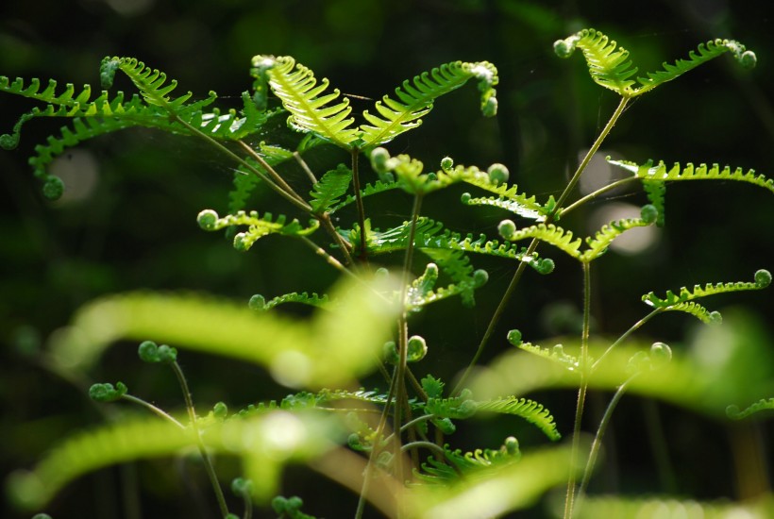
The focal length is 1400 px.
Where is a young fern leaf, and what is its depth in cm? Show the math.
Pixel: (622, 68)
Edges: (554, 51), (754, 62)
Apparent span = sqrt((754 - 554)^2 + (62 - 51)^2) = 200 px
Physical span ≈ 8.6 cm
Distance = focal length * physical span / apparent span = 1400 * 8.6 / 200 = 60.2 cm
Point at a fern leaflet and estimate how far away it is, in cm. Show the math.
Pixel: (422, 99)
Edges: (361, 133), (490, 63)
Apparent span = sqrt((490 - 361)^2 + (133 - 63)^2) = 147 px
Physical span ≈ 5.9 cm
Distance = focal length * physical span / apparent span = 1400 * 5.9 / 147 = 56.2 cm
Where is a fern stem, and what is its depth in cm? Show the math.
Pixel: (536, 242)
Edges: (454, 392), (624, 97)
Apparent span = sqrt((624 - 454)^2 + (392 - 97)^2) = 340 px
Physical span ≈ 14.6 cm
Distance = focal length * physical span / apparent span = 1400 * 14.6 / 340 = 60.1 cm
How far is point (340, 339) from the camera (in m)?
0.403
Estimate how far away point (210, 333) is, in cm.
40.1
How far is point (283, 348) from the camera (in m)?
0.409
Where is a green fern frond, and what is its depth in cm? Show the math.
Pixel: (241, 332)
Edges: (57, 341), (388, 335)
Apparent span = sqrt((388 - 57)^2 + (341 - 335)^2) = 331 px
Physical span ≈ 9.8 cm
Distance = focal length * physical span / apparent span = 1400 * 9.8 / 331 = 41.5 cm
